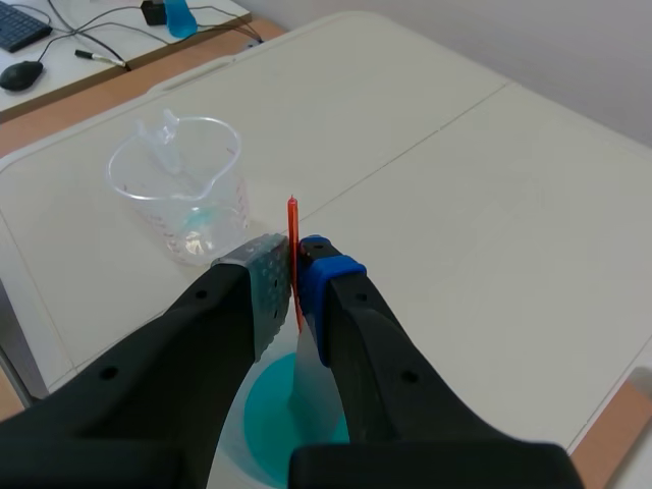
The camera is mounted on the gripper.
Check whether the distance from the camera to point column 359, row 386 exceeds 4 cm. Yes or no?

yes

Check whether the distance from the camera to point column 430, row 19 exceeds 110 cm. Yes or no?

no

Check whether the distance from the camera to point column 472, row 272 exceeds 54 cm. Yes or no?

no

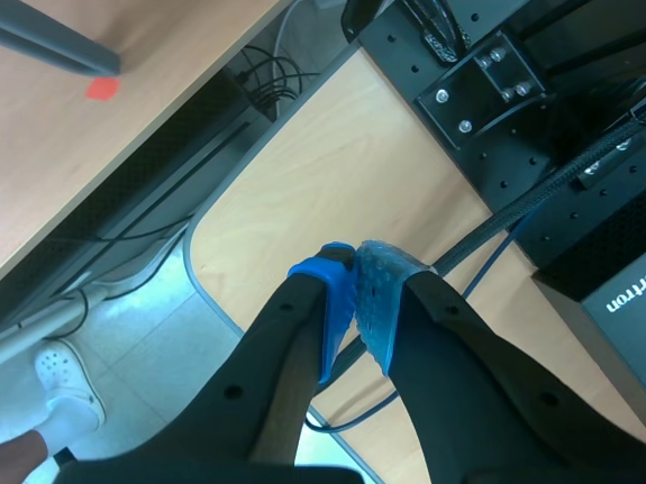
Check whether the distance from the camera to point column 273, row 248 exceeds 70 cm. Yes or no?

no

Check whether the distance from the camera to point column 502, row 109 exceeds 76 cm. Yes or no?

no

Check whether the distance from the camera to point column 473, row 26 exceeds 87 cm. Yes or no?

no

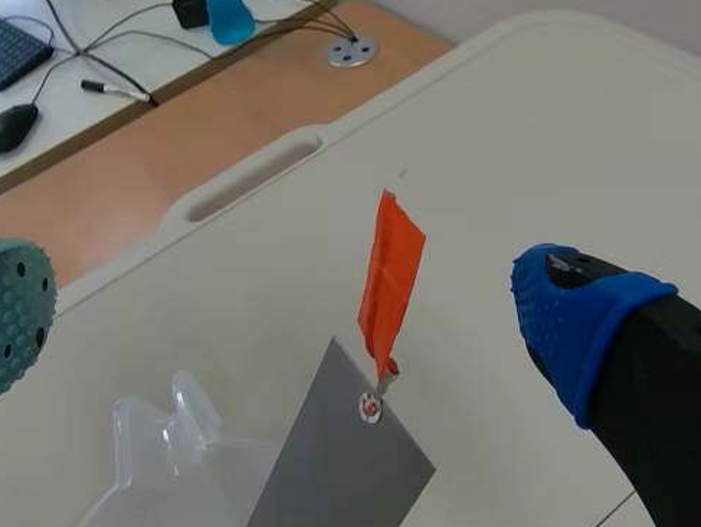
Check whether the distance from the camera to point column 530, row 81 exceeds 60 cm. Yes or no?

no

Check whether the distance from the camera to point column 468, row 372 exceeds 11 cm. Yes or no?

yes

Check whether the distance from the camera to point column 672, row 81 exceeds 26 cm. Yes or no?

yes

